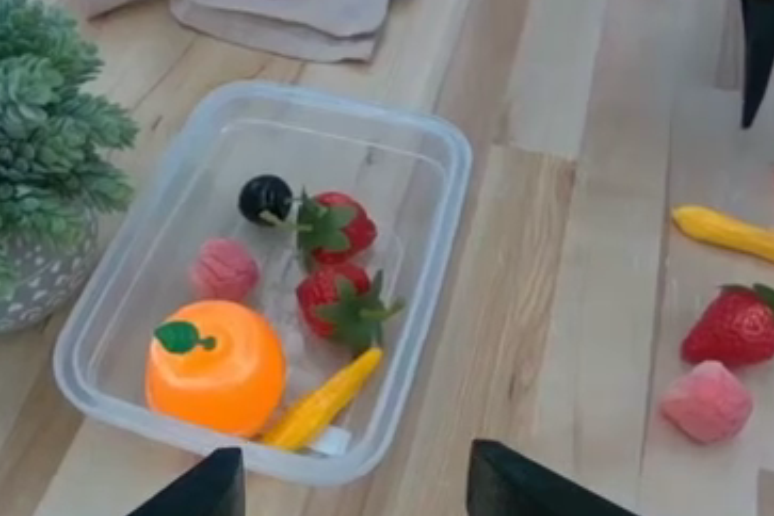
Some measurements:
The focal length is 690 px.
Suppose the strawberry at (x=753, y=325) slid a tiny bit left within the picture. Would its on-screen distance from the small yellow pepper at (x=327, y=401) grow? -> no
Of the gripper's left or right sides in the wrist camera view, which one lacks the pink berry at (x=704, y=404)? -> left
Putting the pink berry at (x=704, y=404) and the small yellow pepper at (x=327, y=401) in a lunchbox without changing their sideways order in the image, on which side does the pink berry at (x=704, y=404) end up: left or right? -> right
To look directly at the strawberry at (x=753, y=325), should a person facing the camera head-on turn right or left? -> left
